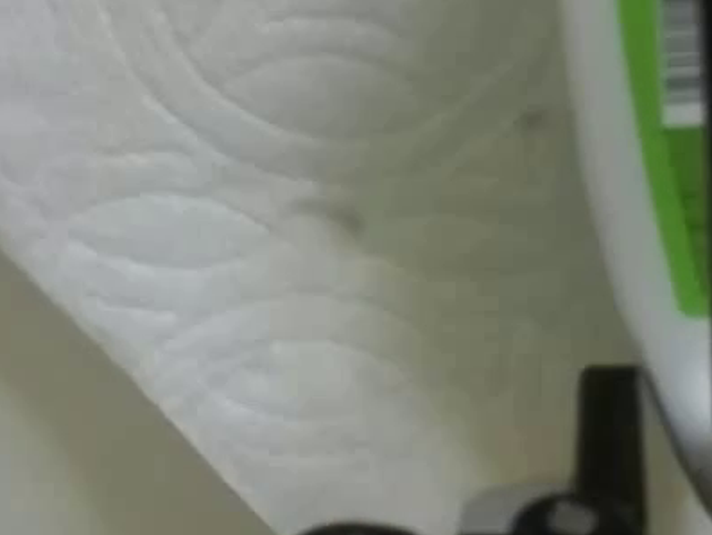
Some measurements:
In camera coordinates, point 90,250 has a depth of 18.3 cm.
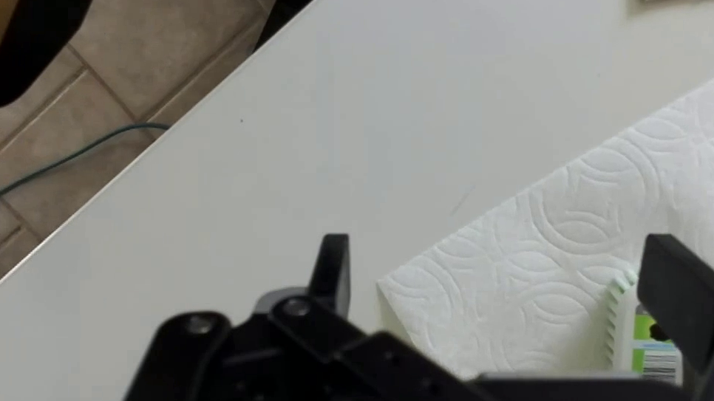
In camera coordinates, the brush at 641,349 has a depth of 23.7 cm.
